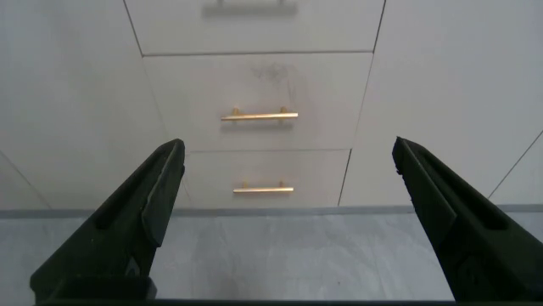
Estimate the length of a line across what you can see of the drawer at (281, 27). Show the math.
Actual span ≈ 39.7 cm
Edge pixels: (134, 27), (377, 27)
Span in pixels = 377 − 134 = 243 px
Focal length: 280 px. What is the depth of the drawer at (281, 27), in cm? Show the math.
Distance from the camera = focal length × actual span / span in pixels = 280 × 39.7 / 243 = 45.7 cm
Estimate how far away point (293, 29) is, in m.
0.454
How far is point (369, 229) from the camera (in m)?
0.812
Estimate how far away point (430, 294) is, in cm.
69.7
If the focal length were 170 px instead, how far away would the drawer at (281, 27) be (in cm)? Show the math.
Distance from the camera = focal length × actual span / span in pixels = 170 × 39.7 / 243 = 27.8 cm
